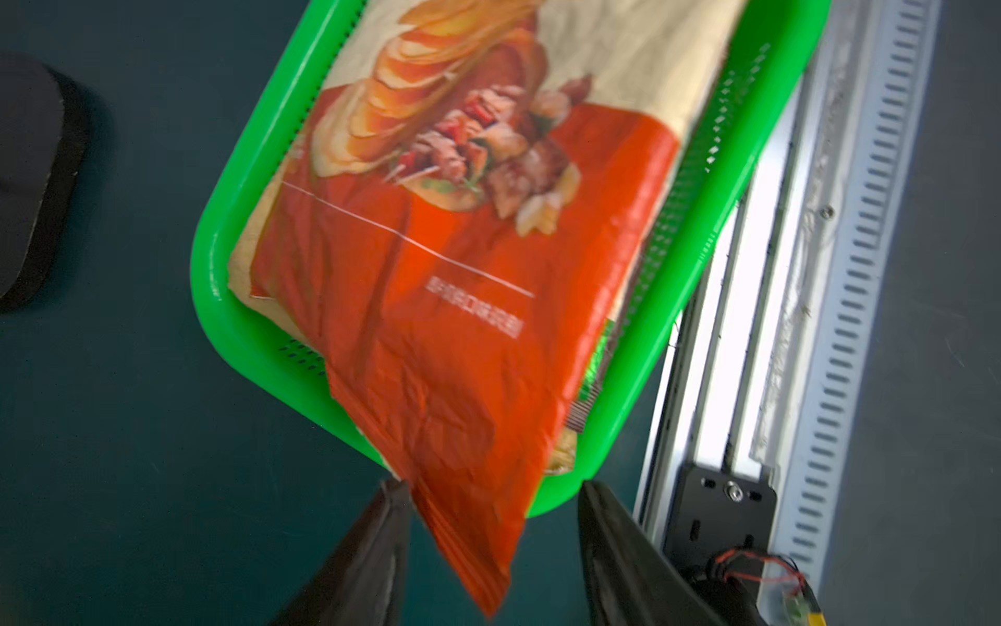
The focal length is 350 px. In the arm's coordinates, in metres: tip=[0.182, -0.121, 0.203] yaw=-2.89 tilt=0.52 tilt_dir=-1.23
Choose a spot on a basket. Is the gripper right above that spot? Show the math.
Basket: pixel (780, 27)
Where the gripper would land: (497, 486)
Offset right in the image ≈ 0.159 m
Offset up in the image ≈ 0.203 m
Image right, in the arm's axes = (cos(yaw), sin(yaw)) = (cos(-2.89), sin(-2.89)) = (-0.969, -0.249)
Image up, in the arm's axes = (-sin(yaw), cos(yaw)) = (0.249, -0.969)
Move = offset right × image right + offset up × image up = 0.159 × (-0.969, -0.249) + 0.203 × (0.249, -0.969) = (-0.104, -0.236) m
Target = tip + move = (0.182, -0.121) + (-0.104, -0.236) = (0.078, -0.357) m
Length of the move = √((-0.104)² + (-0.236)²) = 0.258 m
Lined up (within 0.02 m)? 0.258 ≥ 0.02, so no
